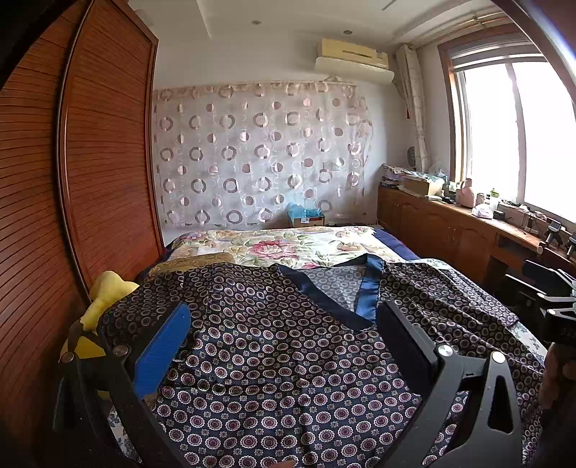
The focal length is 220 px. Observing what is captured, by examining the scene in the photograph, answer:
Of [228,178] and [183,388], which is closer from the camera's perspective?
[183,388]

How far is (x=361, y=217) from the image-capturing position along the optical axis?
2.295m

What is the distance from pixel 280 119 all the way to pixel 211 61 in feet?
3.183

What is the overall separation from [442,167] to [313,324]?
86.98 inches

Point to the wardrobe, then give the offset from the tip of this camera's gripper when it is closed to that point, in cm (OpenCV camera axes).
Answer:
(108, 162), offset (-71.5, -36.9, 53.9)

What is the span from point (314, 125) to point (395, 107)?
1007 millimetres

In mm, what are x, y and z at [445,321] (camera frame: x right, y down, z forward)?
(262, 125, 271)

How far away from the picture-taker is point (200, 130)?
5.965 ft

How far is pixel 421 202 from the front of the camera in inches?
63.44

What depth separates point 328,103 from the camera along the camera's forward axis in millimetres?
1848

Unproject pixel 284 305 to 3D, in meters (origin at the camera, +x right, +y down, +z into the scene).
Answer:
(0.005, 0.102, 0.358)

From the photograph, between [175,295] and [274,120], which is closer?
[175,295]

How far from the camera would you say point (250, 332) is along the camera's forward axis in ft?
0.929

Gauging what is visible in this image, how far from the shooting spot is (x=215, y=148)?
1.905m

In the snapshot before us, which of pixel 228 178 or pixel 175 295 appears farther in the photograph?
pixel 228 178

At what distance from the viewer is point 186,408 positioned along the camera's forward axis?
17.0 cm

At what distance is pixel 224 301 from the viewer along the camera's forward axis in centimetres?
30.7

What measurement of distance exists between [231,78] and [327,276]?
6.958 feet
